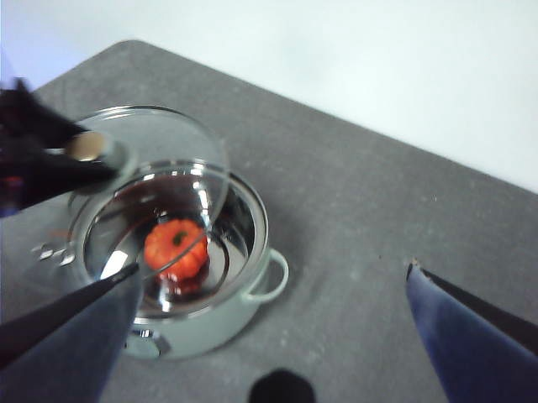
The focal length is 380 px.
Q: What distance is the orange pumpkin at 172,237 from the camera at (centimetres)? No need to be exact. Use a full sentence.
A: The orange pumpkin at 172,237 lies at roughly 48 cm from the camera.
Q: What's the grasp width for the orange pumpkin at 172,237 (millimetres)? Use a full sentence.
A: A gripper closing on the orange pumpkin at 172,237 needs an opening of about 78 mm.
